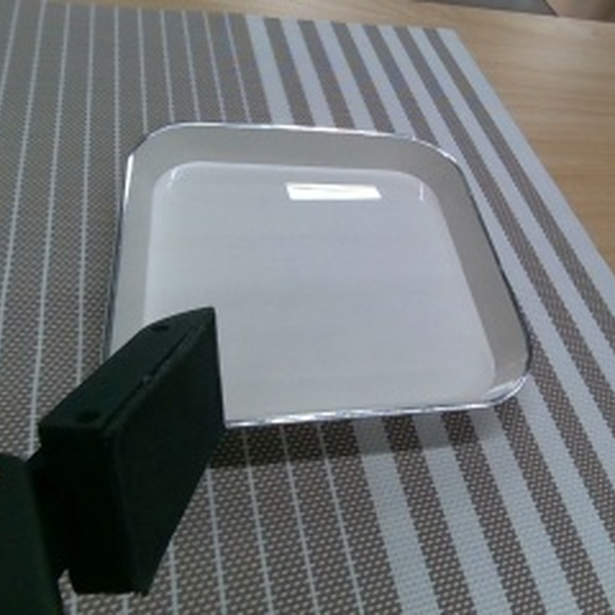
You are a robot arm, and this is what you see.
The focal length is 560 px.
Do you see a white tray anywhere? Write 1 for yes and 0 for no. 1
